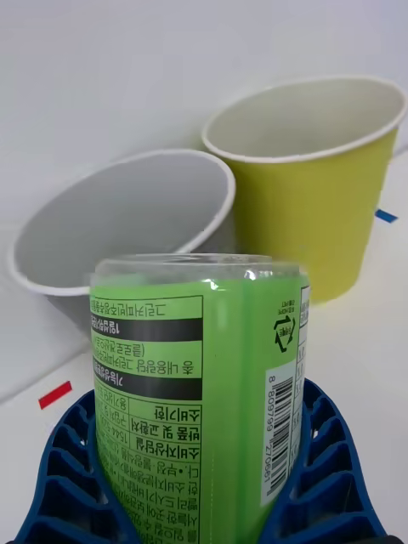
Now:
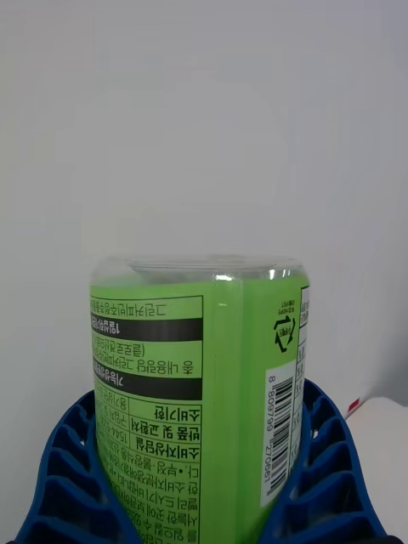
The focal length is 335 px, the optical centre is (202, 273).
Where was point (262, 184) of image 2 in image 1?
out of view
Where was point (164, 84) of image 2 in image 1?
out of view
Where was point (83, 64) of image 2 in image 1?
out of view
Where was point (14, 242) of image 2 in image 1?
out of view
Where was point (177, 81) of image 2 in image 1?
out of view
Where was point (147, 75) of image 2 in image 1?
out of view
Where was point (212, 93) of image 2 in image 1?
out of view
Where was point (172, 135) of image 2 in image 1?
out of view
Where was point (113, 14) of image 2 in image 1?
out of view
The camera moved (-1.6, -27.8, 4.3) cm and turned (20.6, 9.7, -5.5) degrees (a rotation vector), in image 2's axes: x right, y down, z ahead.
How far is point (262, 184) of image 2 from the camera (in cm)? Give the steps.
Match in image 1: out of view, so can't triangulate
Depth: about 32.3 cm
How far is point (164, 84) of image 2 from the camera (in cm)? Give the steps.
Match in image 1: out of view, so can't triangulate
Depth: about 26.3 cm
